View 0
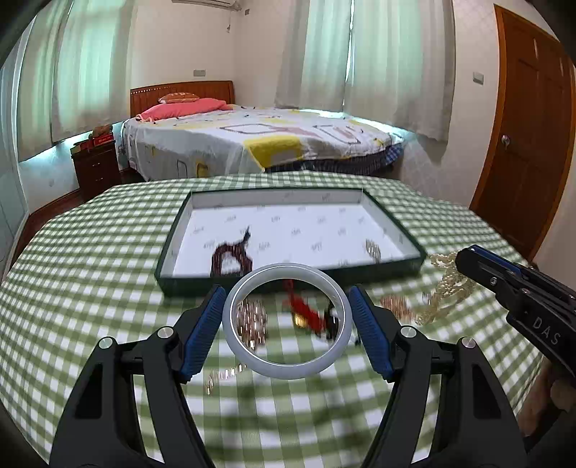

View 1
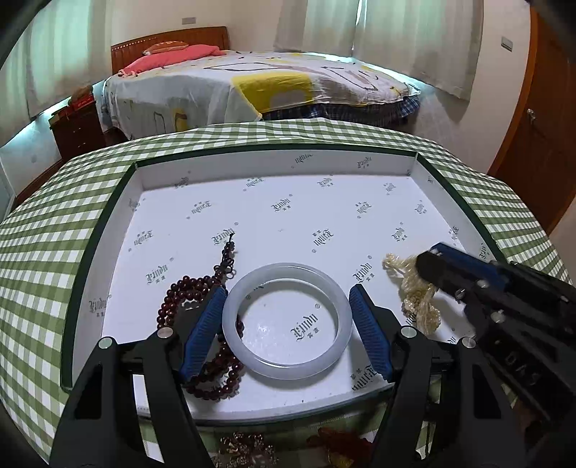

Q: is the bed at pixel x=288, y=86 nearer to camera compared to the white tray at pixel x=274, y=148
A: No
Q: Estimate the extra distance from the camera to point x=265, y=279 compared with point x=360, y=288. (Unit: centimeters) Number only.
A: 2.1
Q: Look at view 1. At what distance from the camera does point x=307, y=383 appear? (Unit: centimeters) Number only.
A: 10.1
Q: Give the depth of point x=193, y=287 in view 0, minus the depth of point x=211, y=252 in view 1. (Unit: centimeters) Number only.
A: 5.2
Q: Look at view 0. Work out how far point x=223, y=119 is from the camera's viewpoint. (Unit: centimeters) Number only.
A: 111.7
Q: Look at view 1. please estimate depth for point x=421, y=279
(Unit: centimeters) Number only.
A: 12.8
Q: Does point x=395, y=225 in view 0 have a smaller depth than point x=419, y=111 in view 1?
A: Yes
